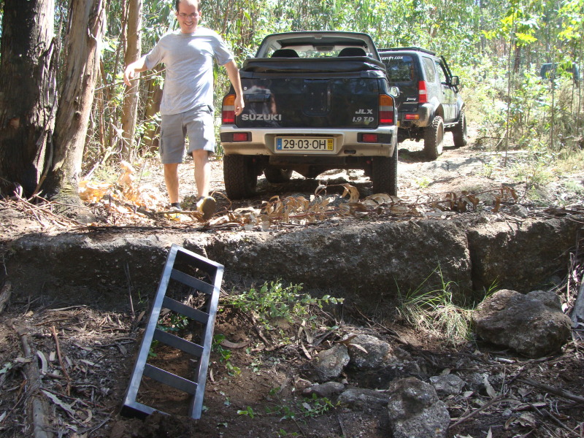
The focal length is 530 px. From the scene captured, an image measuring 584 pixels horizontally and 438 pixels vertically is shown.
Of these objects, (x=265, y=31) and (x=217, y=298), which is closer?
(x=217, y=298)

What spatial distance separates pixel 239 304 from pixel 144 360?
75cm

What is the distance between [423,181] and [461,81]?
46.6 feet

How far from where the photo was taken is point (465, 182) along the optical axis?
6531 mm

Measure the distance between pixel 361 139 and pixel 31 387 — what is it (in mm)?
3659

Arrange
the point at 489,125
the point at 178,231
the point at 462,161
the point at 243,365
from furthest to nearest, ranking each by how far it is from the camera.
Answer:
the point at 489,125, the point at 462,161, the point at 178,231, the point at 243,365

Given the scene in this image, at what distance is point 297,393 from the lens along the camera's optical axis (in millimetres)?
2561

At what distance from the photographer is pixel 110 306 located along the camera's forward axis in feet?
9.86

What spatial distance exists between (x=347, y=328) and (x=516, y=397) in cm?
95

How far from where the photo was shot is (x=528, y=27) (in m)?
8.37

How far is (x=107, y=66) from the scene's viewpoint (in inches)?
326

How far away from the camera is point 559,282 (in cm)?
366

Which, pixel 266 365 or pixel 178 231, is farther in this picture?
pixel 178 231

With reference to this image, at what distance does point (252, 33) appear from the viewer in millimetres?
11492

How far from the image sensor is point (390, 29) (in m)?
17.8

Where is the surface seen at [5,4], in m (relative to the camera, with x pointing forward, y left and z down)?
(3.84, 2.07, -1.55)

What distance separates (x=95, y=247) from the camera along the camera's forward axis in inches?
120

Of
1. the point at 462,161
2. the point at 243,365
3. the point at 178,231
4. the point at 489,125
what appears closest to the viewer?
the point at 243,365

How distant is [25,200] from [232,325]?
191 centimetres

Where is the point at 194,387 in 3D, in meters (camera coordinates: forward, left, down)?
(2.32, 0.42, 0.74)

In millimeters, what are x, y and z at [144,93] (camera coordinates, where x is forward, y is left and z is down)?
(9312, 2575, -2191)

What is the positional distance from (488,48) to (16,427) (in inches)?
1547

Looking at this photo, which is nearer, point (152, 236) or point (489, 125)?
point (152, 236)
